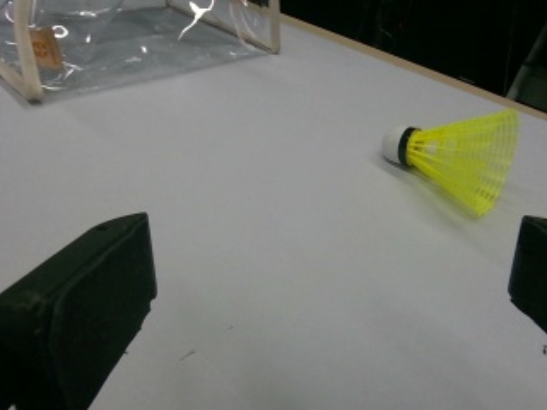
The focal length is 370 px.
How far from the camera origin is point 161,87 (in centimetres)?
32.1

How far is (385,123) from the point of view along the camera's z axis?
308 mm

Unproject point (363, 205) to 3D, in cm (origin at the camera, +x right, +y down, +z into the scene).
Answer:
(5.5, 0.0, 22.3)

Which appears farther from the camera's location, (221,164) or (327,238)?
(221,164)

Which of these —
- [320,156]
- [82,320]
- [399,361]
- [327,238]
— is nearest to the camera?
[82,320]

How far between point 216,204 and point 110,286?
145 mm

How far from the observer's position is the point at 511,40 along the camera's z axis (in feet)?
4.568

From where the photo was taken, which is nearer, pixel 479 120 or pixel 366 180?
pixel 479 120

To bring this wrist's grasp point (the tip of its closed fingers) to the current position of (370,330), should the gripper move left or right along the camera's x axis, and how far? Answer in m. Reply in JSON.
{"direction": "right", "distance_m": 0.025}

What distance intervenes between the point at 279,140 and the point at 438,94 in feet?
0.662

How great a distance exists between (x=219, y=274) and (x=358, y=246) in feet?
0.243

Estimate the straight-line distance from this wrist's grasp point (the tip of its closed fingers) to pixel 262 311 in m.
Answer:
0.069

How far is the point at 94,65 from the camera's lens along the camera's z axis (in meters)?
0.342

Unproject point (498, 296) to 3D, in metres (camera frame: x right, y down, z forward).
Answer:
(0.113, 0.046, 0.178)

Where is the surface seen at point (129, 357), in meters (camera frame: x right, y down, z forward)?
(-0.054, 0.058, 0.144)

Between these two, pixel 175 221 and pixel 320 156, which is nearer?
pixel 175 221

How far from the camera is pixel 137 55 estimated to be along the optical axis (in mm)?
371

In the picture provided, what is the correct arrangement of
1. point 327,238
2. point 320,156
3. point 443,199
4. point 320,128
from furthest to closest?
point 320,128 > point 320,156 > point 443,199 > point 327,238

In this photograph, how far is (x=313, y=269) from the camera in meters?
0.183

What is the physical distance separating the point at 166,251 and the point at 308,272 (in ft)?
0.229

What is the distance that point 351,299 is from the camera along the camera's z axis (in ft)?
0.560

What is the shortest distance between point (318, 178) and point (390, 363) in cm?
12.5

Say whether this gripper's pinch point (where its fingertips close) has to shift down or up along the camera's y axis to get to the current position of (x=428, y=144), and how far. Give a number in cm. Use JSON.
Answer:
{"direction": "up", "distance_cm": 4.5}

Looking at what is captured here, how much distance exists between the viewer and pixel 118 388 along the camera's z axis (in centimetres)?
13.5

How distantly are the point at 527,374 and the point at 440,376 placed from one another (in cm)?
3.9

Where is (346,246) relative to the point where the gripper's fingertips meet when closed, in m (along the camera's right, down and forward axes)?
(0.022, 0.016, 0.085)

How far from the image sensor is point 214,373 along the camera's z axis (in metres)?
0.141
